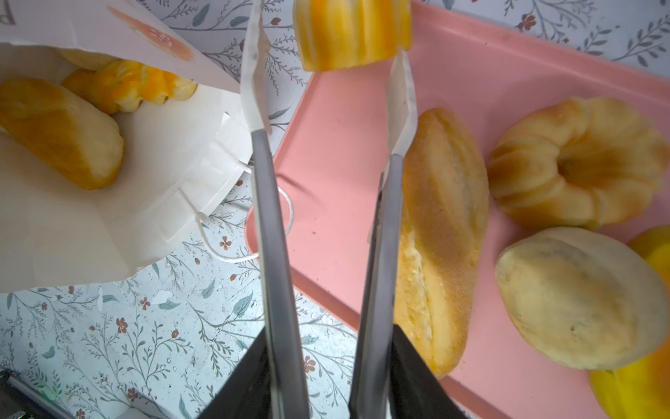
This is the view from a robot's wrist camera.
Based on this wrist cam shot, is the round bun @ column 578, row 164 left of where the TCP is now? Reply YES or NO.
NO
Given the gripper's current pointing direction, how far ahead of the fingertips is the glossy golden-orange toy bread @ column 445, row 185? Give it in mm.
88 millimeters
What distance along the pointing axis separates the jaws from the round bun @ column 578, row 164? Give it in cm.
8.9 centimeters
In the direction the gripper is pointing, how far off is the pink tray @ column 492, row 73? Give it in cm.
16.3 centimeters
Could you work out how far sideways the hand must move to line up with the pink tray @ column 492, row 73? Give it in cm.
13.9 centimeters to the right
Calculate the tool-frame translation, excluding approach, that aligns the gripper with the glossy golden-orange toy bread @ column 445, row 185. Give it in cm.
8.0 centimeters to the right / 2.5 centimeters up
